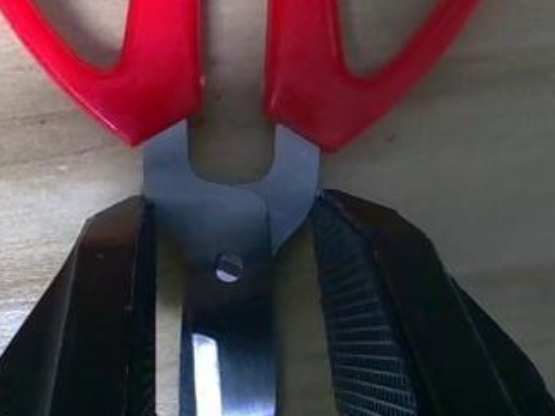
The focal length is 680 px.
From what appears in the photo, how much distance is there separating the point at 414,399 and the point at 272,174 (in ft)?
0.142

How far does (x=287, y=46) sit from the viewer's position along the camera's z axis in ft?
0.325

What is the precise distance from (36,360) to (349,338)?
3.8cm

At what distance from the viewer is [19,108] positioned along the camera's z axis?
105mm

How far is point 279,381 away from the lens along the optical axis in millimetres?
111

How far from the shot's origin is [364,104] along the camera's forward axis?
101mm

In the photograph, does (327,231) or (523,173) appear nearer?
(327,231)

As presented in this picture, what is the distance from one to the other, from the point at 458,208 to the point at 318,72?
1.33 inches

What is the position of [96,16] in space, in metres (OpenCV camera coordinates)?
(-0.029, -0.030, 0.102)

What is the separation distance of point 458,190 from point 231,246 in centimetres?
4.0

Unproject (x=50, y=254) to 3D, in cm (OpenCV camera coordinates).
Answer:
(-3.7, 0.8, 10.6)

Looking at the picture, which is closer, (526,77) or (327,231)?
(327,231)

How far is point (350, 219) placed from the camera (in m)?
0.087

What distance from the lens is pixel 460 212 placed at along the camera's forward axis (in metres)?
0.114

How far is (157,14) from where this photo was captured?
3.81 inches

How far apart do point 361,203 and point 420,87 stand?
0.101ft

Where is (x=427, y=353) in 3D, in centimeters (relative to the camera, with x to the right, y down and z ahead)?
(1.4, 1.4, 6.9)

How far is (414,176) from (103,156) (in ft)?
0.166

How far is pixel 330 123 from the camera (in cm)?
10.0

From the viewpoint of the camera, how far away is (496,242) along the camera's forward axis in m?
0.115
